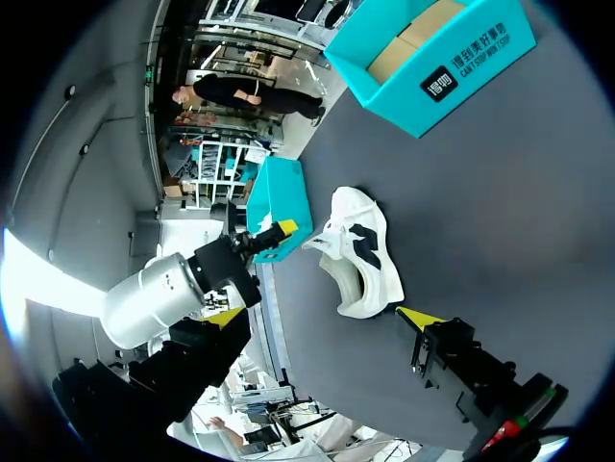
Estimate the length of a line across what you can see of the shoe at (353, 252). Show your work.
Physical size: about 13.8 cm
Edge pixels: (325, 269), (385, 235)
Size in the image = sqrt((385 - 325)^2 + (269 - 235)^2) = 69 px
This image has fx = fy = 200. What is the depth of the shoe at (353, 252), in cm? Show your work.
Distance = focal length * physical size / size in the image = 200 * 13.8 / 69 = 40.0 cm
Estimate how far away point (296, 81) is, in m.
2.852
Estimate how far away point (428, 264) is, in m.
0.315
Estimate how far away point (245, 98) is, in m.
1.477
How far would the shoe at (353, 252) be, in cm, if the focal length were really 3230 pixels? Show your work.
Distance = focal length * physical size / size in the image = 3230 * 13.8 / 69 = 646.0 cm
